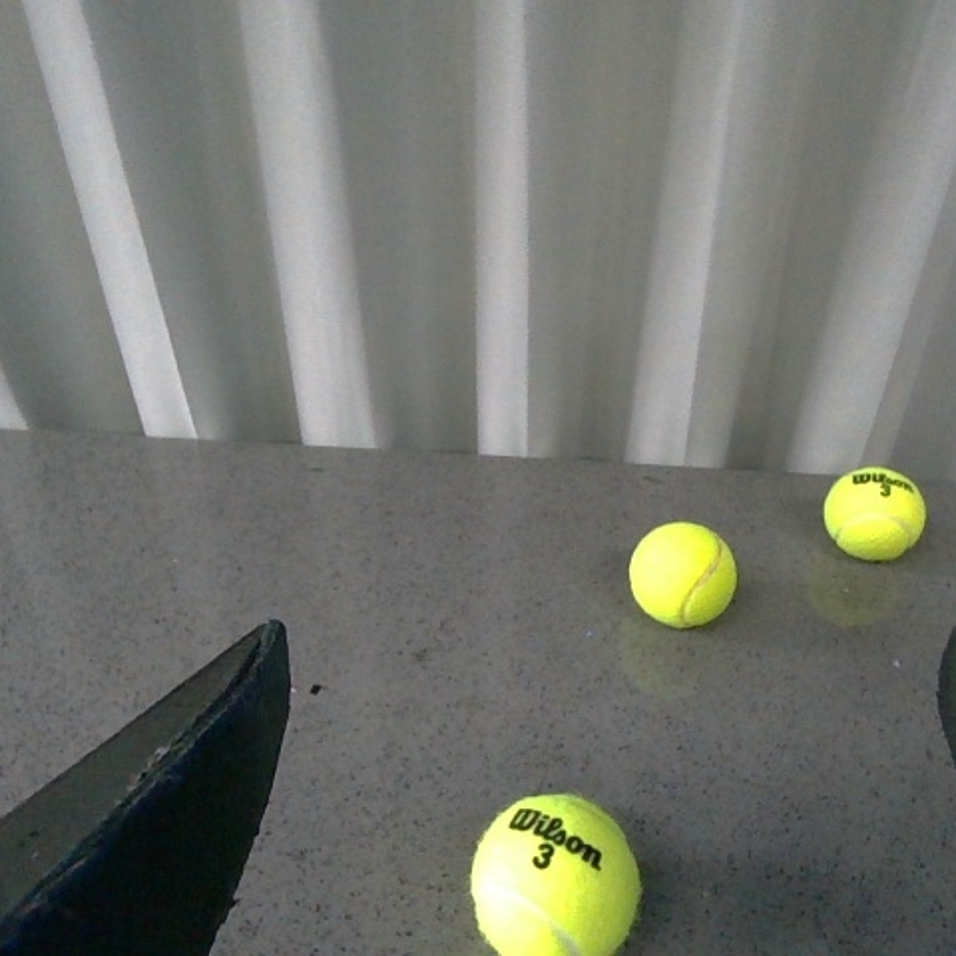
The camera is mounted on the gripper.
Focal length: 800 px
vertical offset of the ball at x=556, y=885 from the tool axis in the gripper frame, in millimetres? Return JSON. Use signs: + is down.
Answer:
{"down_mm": 207}
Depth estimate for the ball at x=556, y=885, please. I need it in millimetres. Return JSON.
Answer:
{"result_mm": 297}
